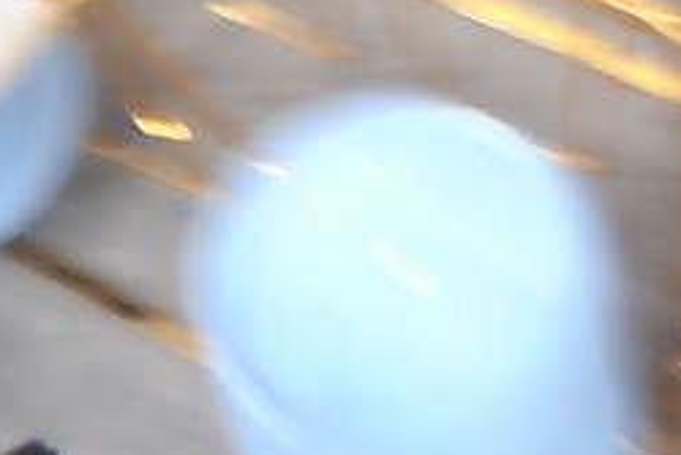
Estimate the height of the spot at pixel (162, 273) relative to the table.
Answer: 0 mm
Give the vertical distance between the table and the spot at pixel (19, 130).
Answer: 52 mm
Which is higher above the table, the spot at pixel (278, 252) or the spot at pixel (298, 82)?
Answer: the spot at pixel (278, 252)
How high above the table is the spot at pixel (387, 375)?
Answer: 149 mm
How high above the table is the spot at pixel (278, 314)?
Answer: 150 mm
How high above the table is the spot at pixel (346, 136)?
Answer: 146 mm
